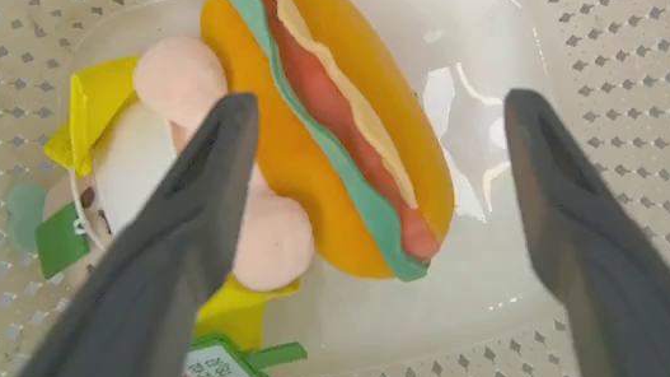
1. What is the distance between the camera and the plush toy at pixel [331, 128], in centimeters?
~23.2cm
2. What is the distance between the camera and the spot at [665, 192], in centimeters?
~23.7cm
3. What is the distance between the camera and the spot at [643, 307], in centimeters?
~6.6cm
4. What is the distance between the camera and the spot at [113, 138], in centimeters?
~25.5cm
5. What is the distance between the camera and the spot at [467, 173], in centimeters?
~31.4cm
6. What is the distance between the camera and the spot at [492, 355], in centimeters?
~30.6cm
